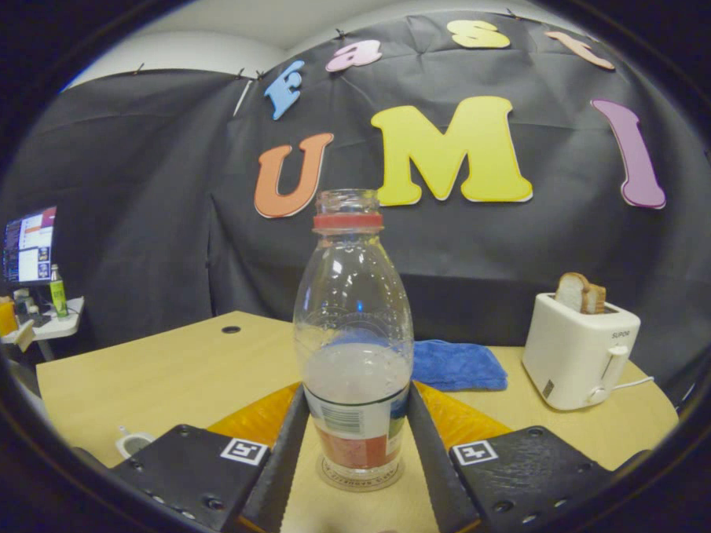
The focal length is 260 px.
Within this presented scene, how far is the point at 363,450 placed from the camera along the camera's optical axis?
109 millimetres

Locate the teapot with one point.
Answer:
(133, 443)

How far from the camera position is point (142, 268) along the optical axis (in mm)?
753

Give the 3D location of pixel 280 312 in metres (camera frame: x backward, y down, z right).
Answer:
(-0.775, 0.160, -0.234)

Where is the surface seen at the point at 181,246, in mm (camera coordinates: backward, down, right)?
(-803, -102, -646)

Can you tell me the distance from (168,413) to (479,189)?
72.1 cm

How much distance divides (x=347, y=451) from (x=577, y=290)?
15.25 inches

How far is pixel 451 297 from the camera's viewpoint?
54.0 cm

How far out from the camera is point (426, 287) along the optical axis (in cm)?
56.4

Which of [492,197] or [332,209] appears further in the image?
[492,197]

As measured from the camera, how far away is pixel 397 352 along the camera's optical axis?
109 mm

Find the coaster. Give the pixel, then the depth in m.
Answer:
(360, 484), 0.122 m

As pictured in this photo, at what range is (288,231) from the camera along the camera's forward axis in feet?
2.44

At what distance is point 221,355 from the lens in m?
0.45

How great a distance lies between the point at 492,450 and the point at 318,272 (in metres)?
0.10

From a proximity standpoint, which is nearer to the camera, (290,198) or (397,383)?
(397,383)

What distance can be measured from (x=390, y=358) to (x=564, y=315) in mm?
323

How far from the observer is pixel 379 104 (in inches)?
23.06

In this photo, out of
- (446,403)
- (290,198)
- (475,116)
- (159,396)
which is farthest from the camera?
(290,198)
